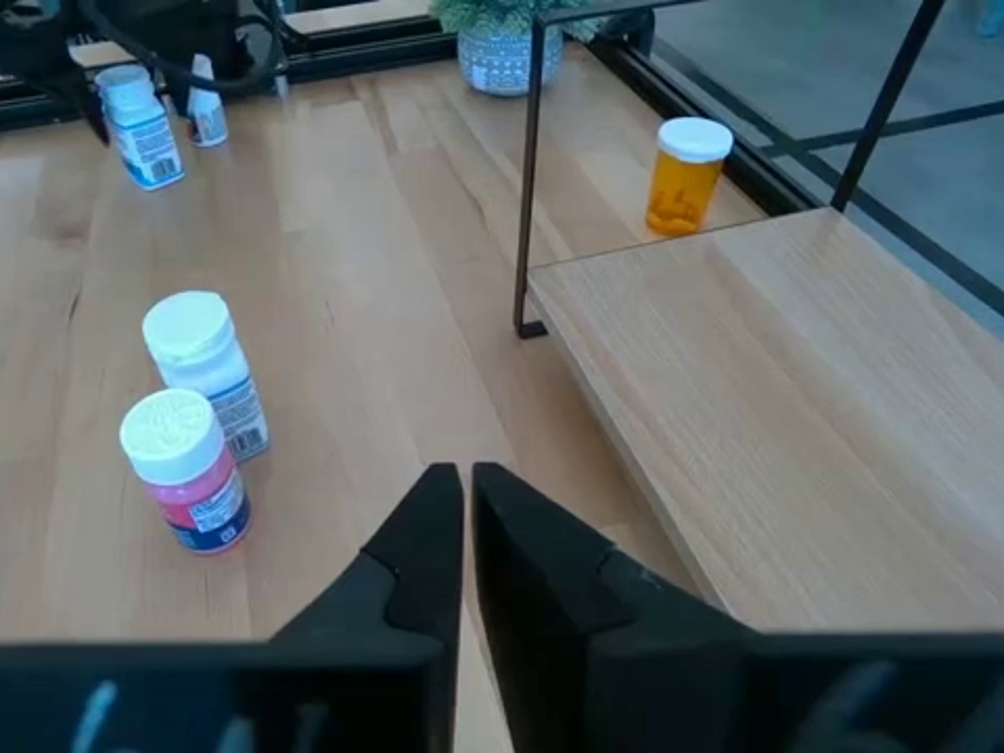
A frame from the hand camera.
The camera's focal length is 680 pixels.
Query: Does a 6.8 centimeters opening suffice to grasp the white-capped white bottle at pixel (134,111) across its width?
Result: yep
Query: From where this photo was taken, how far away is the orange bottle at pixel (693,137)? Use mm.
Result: roughly 423 millimeters
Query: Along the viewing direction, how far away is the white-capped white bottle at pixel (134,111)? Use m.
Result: roughly 0.505 meters
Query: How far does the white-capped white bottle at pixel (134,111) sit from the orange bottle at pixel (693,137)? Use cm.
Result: roughly 39.5 centimeters
